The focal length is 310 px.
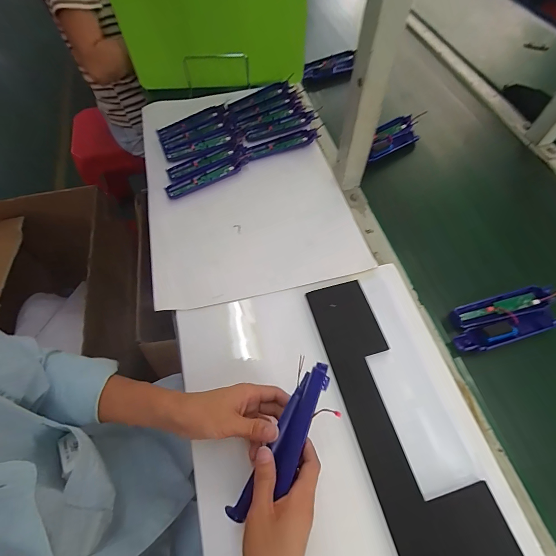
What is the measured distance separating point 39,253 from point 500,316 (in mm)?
1350

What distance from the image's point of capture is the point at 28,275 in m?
1.16

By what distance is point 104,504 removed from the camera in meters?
0.34

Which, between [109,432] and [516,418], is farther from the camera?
[516,418]

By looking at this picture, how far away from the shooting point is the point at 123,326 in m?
0.78

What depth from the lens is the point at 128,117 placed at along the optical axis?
0.95m

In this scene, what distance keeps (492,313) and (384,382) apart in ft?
0.70

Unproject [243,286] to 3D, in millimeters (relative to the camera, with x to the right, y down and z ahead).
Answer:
(-56, 14, 509)

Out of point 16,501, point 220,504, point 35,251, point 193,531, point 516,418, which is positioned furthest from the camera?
point 35,251

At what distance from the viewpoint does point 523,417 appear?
0.81m

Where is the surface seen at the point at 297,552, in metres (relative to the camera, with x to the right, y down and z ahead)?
(0.018, 0.248, 0.283)

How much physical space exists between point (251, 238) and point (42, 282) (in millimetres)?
1049

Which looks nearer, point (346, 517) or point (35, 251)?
point (346, 517)

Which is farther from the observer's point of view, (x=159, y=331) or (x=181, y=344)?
(x=159, y=331)

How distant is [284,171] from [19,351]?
505 millimetres

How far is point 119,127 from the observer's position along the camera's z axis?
3.171 ft

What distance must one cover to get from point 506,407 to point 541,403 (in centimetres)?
7.9

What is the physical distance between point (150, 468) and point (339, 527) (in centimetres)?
27.6

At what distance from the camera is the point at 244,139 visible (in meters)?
0.67

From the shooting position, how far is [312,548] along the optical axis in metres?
0.38

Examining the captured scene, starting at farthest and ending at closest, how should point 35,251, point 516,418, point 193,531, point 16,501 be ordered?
point 35,251 > point 516,418 > point 193,531 > point 16,501

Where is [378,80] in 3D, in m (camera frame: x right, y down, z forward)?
(0.144, -0.282, 0.448)

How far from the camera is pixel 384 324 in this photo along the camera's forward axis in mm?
491
